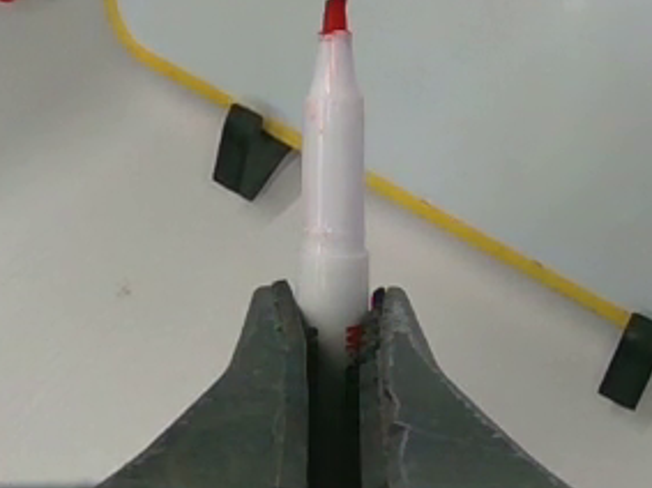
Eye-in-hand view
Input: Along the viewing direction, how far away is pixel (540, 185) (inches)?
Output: 12.3 in
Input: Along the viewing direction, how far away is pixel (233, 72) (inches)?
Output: 14.3 in
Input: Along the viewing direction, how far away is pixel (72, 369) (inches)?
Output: 14.3 in
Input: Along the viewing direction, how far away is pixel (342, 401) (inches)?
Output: 4.0 in
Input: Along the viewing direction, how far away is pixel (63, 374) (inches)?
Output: 14.3 in
